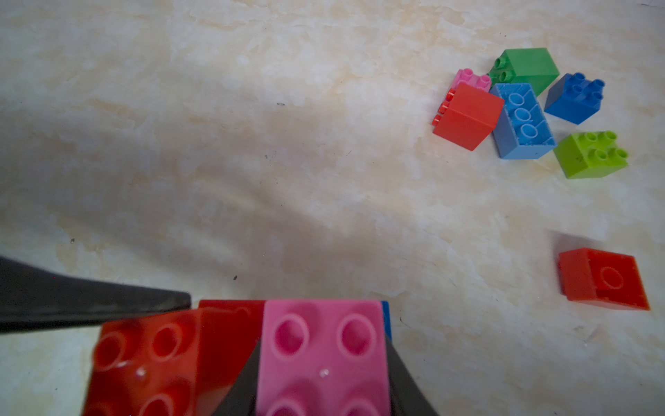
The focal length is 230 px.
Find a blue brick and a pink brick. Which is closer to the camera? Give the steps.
Blue brick: at (523, 133), depth ≈ 19.4 cm
Pink brick: at (322, 366), depth ≈ 5.9 cm
Comparison: 5.9 < 19.4
Closer: pink brick
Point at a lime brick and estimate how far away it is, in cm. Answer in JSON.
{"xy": [590, 156], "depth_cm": 18.7}
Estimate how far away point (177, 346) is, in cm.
6.8
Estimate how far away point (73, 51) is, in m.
0.269
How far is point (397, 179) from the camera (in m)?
0.205
